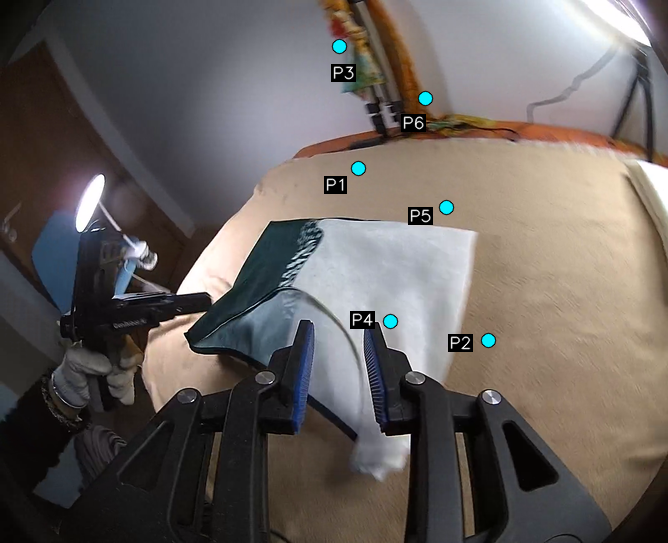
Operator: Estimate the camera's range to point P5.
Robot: 11.2 in
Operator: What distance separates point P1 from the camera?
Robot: 16.5 in
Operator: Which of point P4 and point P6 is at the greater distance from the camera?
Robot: point P6
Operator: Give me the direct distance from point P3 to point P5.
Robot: 14.3 in
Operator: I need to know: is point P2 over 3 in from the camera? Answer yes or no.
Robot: yes
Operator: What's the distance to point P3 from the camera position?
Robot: 13.7 in
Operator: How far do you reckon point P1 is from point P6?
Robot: 7.4 in
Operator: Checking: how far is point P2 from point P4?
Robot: 3.5 in
